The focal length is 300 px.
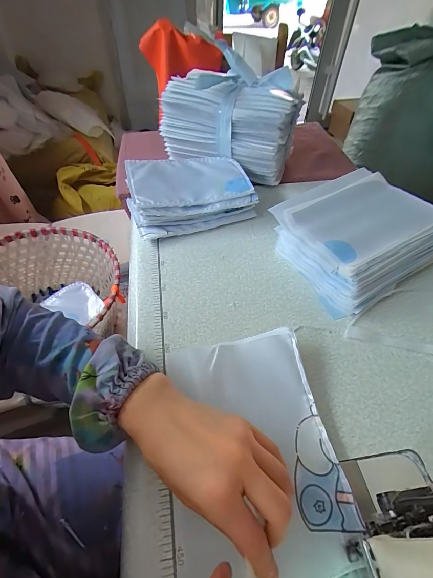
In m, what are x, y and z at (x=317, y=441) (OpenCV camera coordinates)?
(0.104, 0.157, 0.312)

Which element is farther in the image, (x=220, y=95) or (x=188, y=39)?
(x=188, y=39)

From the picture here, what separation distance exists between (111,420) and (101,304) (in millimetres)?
583

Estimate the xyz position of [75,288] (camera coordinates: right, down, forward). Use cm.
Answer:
(-37.4, -0.2, 80.5)

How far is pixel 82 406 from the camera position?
0.859 ft

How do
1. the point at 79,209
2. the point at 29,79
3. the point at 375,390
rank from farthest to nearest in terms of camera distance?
the point at 29,79 → the point at 79,209 → the point at 375,390

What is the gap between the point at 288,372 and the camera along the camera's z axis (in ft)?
1.146

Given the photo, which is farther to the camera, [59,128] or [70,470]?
[59,128]

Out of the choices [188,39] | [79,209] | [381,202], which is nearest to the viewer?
[381,202]

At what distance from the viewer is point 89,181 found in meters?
1.491

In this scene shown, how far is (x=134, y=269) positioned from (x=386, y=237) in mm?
380

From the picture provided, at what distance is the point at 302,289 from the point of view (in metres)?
0.451

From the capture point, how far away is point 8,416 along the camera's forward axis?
2.803 ft

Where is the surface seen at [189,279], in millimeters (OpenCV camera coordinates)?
(-41, -14, 458)

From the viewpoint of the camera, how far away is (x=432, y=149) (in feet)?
5.510

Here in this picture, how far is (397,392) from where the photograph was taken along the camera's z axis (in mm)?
353

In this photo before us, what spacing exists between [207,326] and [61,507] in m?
0.314

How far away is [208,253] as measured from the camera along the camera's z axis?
1.631 ft

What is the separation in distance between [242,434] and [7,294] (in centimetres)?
29.0

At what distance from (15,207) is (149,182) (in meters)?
1.152

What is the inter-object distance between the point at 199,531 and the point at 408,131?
2041mm

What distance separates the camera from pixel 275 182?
615 millimetres

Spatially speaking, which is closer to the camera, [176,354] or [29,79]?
[176,354]
